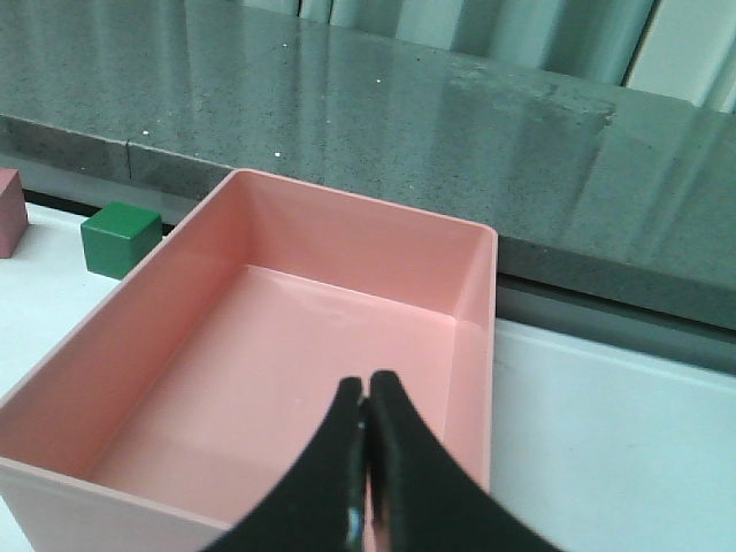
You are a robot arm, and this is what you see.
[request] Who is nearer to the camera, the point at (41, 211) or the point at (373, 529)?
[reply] the point at (373, 529)
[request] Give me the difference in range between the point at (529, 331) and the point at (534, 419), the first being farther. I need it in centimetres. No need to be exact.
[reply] around 9 centimetres
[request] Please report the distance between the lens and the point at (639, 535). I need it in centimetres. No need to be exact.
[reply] around 39 centimetres
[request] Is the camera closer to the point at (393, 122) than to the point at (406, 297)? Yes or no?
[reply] no
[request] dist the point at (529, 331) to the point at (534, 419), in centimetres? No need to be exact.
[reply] around 11 centimetres
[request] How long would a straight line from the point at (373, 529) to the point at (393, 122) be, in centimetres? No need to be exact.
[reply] around 64 centimetres
